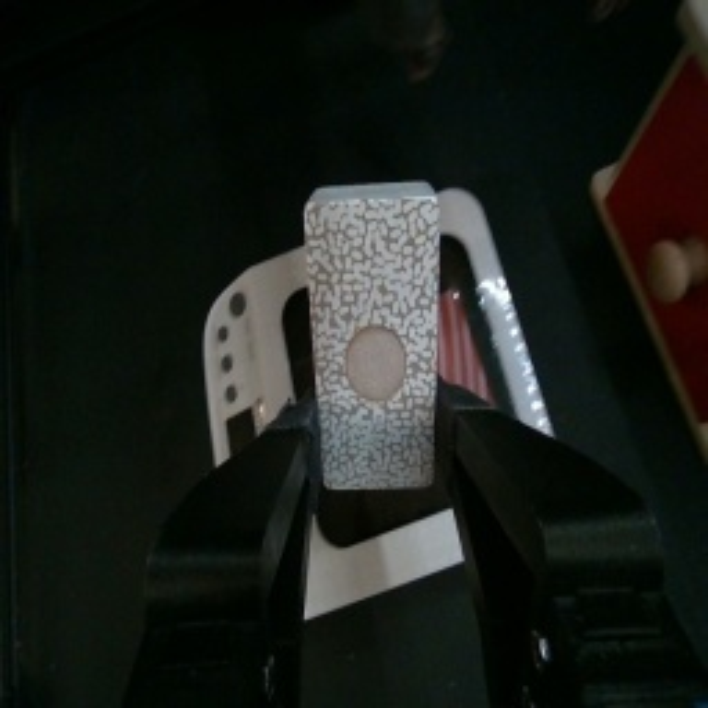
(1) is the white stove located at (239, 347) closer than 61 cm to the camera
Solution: yes
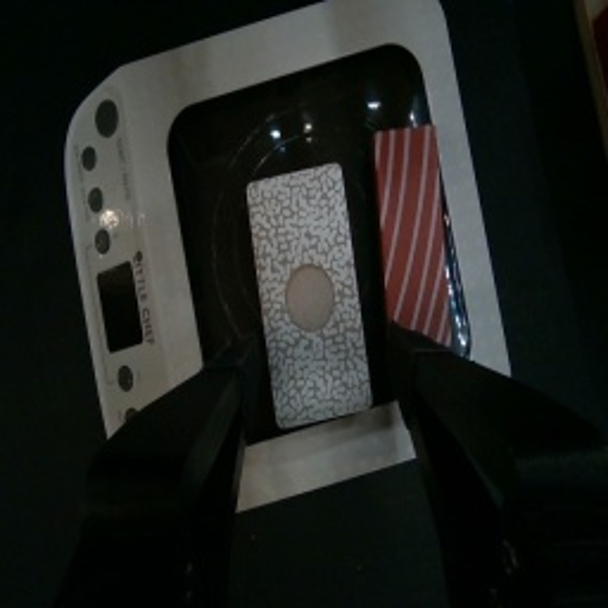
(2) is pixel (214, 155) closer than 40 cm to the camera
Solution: yes
